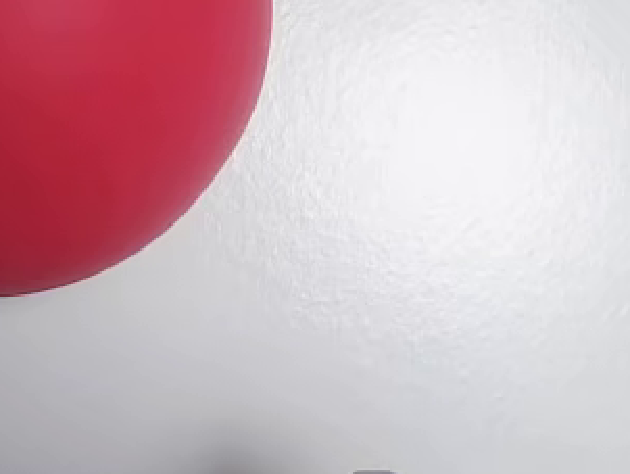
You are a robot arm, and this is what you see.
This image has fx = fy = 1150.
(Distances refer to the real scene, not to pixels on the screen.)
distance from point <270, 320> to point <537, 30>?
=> That's roughly 5.3 cm.
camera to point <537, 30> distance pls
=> That's 15.1 cm.
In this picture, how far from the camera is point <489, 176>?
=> 15.0 cm from the camera.
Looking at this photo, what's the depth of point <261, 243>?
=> Looks like 14.8 cm.
